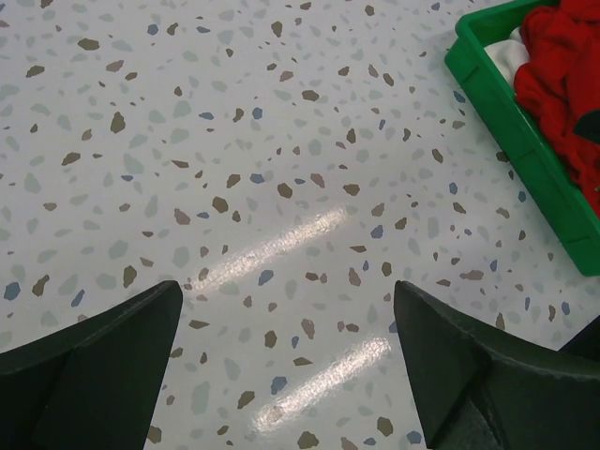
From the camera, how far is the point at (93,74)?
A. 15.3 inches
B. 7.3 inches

A.

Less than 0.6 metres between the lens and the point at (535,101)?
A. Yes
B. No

A.

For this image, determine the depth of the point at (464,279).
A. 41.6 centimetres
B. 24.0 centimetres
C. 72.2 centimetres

A.

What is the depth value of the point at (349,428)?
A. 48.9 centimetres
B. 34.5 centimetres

B.

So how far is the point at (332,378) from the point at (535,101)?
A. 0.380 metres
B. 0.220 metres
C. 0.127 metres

A.

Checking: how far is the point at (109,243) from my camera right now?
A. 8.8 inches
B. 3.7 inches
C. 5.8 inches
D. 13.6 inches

D.

